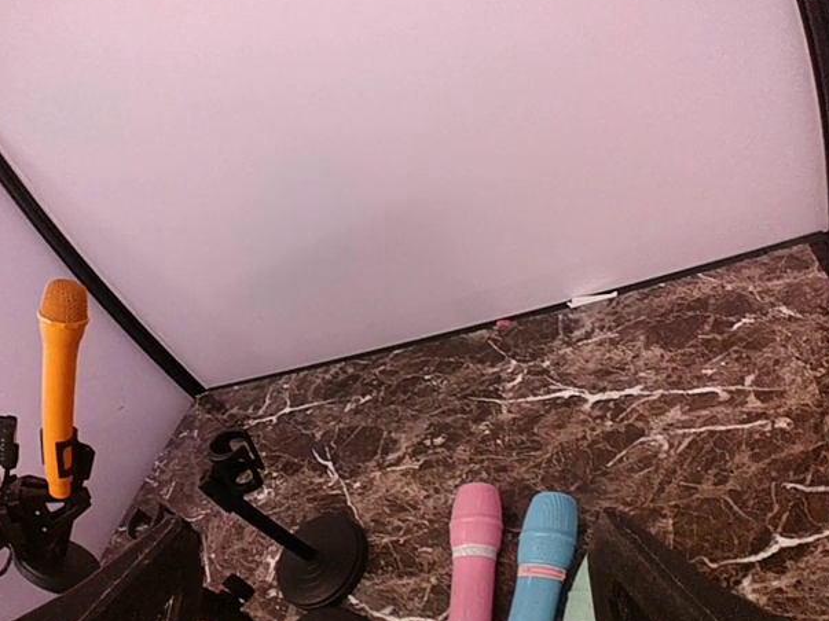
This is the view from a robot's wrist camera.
If this shot were displayed mirrored, like a selfie preview, is the pink microphone located at 476,522 on the right or left of the orange microphone located at 63,315?
Left

If the pink microphone located at 476,522 should be pushed toward the orange microphone located at 63,315, do the fingers go on its left or right side in the camera image?
Right

